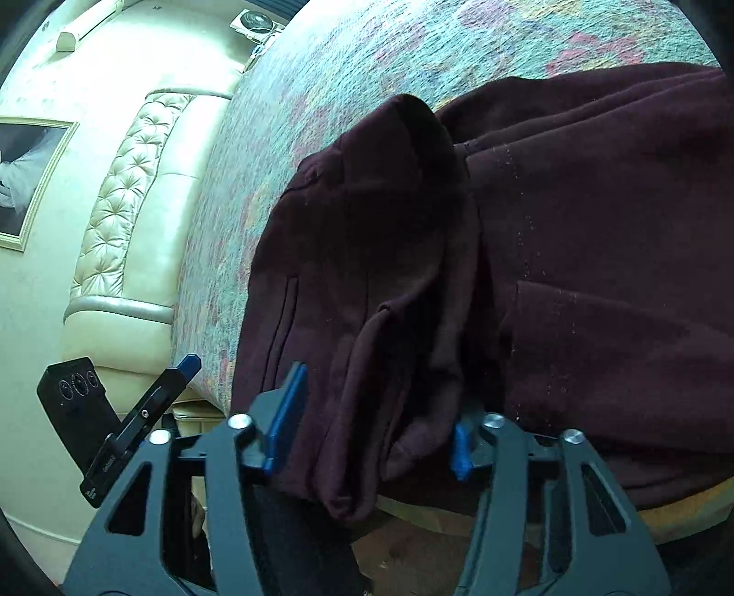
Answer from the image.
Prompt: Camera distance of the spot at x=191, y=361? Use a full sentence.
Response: In this image, the depth of the spot at x=191, y=361 is roughly 9 in.

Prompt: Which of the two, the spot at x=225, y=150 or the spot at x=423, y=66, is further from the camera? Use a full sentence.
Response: Comparing how far the spot at x=225, y=150 and the spot at x=423, y=66 are from the camera, the farther is the spot at x=225, y=150.

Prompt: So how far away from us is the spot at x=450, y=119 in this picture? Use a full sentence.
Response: The spot at x=450, y=119 lies at roughly 5 in from the camera.

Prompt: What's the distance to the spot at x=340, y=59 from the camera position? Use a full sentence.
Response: The camera is separated from the spot at x=340, y=59 by 10 in.

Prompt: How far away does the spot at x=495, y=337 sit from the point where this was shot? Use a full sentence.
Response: The distance from the camera to the spot at x=495, y=337 is 4 in.

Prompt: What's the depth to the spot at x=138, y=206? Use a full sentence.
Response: Looking through the camera, the spot at x=138, y=206 is about 36 in away.

